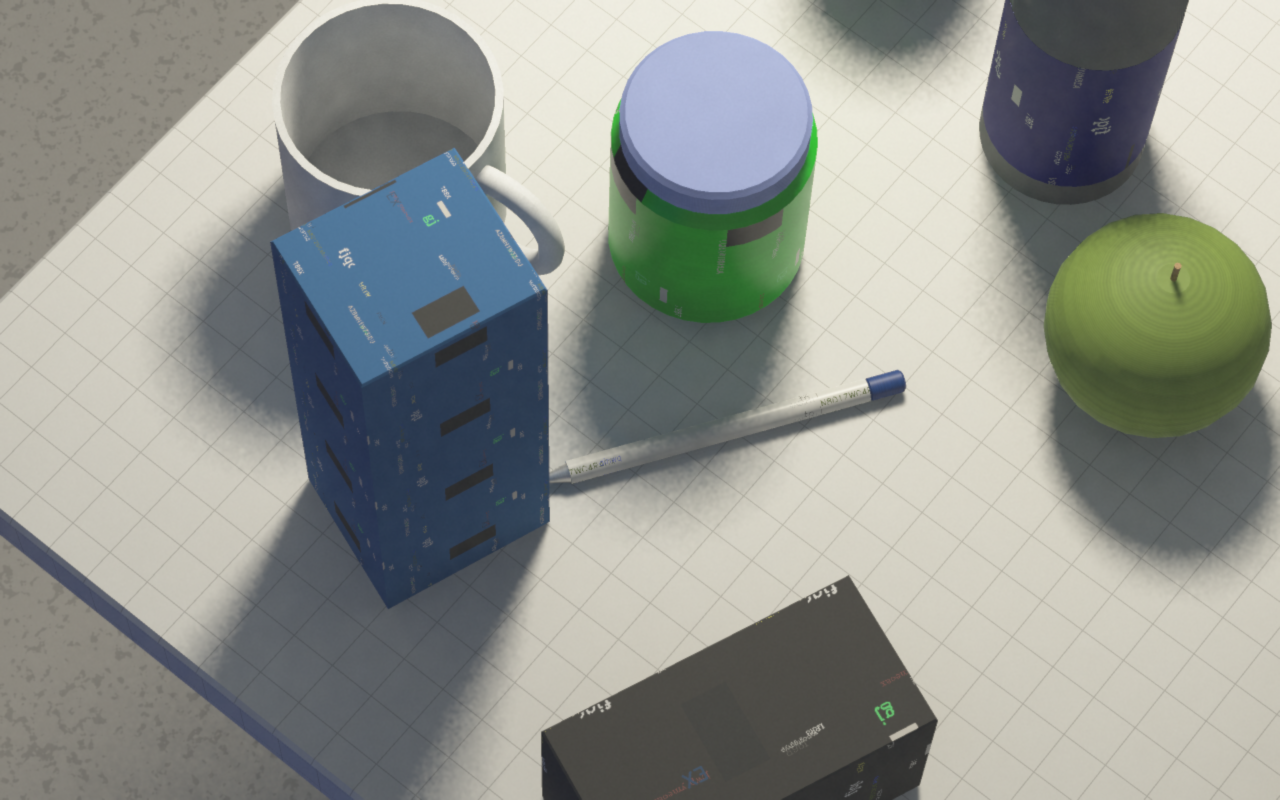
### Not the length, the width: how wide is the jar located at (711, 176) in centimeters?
7

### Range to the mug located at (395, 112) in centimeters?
140

